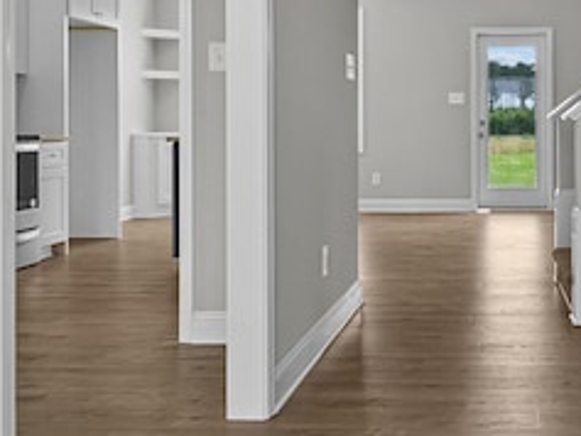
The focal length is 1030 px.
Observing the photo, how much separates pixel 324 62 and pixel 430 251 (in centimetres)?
350

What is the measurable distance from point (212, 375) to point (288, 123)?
103 cm

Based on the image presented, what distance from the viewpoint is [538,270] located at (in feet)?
21.2

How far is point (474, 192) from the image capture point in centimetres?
1120

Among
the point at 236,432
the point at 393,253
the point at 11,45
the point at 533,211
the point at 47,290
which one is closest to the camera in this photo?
the point at 11,45

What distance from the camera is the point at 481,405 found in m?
3.37

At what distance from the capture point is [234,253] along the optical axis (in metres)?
3.25

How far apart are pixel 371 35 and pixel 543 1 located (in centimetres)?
194

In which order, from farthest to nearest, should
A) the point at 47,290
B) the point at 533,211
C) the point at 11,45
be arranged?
the point at 533,211
the point at 47,290
the point at 11,45

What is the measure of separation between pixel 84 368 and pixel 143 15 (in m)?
6.81

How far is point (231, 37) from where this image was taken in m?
3.25

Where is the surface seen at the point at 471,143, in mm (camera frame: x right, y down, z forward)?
(1992, -820, 11162)

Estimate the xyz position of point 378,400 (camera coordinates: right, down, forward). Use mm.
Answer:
(300, 608, 3481)

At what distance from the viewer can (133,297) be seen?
19.4 ft

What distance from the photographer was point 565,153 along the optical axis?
10.0 metres

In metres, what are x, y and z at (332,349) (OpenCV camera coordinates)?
(0.18, 0.54, 4.31)

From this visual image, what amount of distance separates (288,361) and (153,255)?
4172 mm

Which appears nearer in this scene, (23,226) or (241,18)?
(241,18)

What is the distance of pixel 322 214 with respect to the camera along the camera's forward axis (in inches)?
168

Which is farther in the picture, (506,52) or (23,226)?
(506,52)

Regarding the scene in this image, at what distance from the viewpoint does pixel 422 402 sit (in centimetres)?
342

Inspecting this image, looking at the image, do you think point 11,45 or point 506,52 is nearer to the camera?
point 11,45

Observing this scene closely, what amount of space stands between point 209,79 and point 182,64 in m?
0.14
